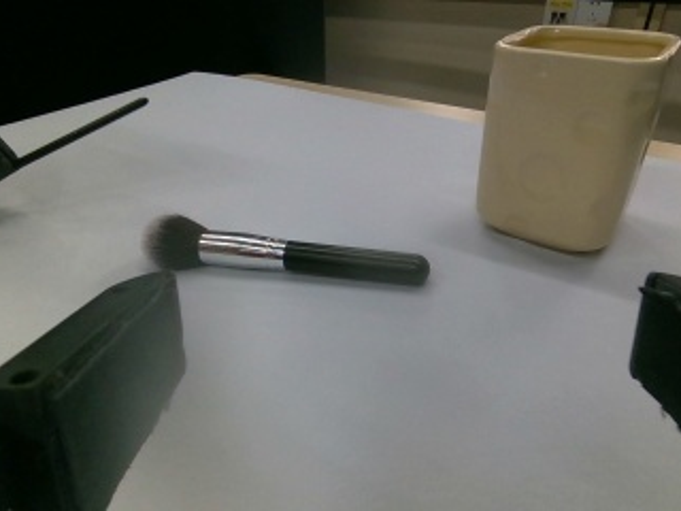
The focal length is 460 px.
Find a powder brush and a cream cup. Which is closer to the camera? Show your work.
Powder brush: at (286, 254), depth ≈ 25.5 cm
Cream cup: at (571, 133), depth ≈ 22.9 cm
Compare the depths: 22.9 < 25.5
Answer: cream cup
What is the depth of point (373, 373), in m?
0.202
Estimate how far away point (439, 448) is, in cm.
17.1
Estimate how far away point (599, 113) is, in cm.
21.8
